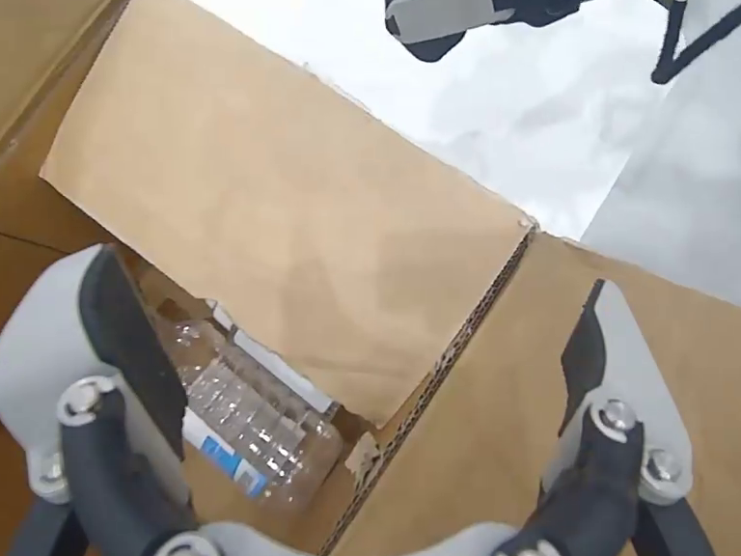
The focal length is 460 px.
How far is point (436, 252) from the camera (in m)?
0.203
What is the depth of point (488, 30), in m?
0.395
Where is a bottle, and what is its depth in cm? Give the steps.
Location: (248, 422)
Endpoints: (199, 450), (268, 371)
Apparent span = sqrt((268 - 199)**2 + (450 - 371)**2) = 105 px
True span ~ 7.5 cm
Distance from the camera = focal length * true span / apparent span = 460 * 7.5 / 105 = 32.9 cm
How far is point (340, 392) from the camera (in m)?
0.214
